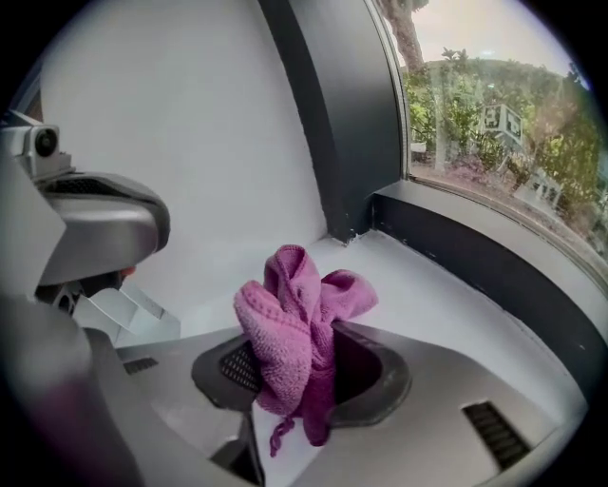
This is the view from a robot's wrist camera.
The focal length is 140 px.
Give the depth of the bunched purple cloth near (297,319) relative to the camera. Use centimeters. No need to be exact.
About 8 cm
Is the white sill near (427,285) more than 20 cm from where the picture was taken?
Nope
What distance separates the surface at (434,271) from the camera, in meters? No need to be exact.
About 0.11 m
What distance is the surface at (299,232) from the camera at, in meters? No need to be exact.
About 0.18 m
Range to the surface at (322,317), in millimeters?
About 89 mm
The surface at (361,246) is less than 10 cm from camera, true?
Nope
